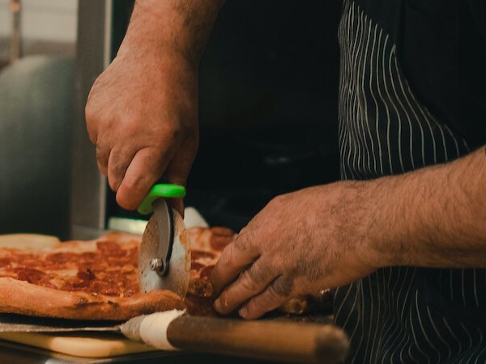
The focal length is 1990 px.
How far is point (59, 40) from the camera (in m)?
3.206
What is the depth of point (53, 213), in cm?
285.0
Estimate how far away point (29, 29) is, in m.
3.267
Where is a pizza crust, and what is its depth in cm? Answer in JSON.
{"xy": [10, 290], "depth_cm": 174.1}
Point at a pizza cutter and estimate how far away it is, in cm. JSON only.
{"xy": [162, 243], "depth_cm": 178.4}
